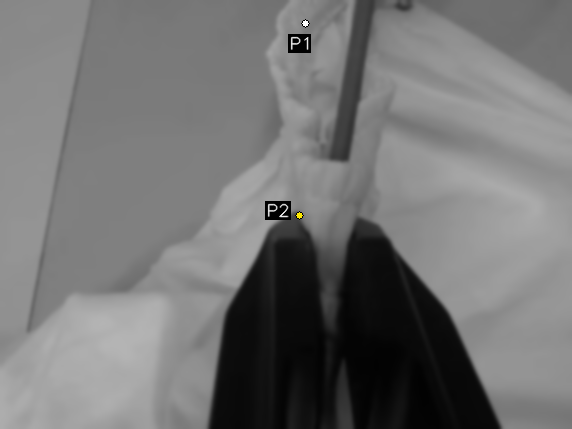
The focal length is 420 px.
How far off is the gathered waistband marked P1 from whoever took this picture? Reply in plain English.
The depth is 12.6 cm.
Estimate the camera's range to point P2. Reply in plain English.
It's 8.0 cm away.
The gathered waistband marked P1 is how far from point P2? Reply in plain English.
It's about 7.5 cm.
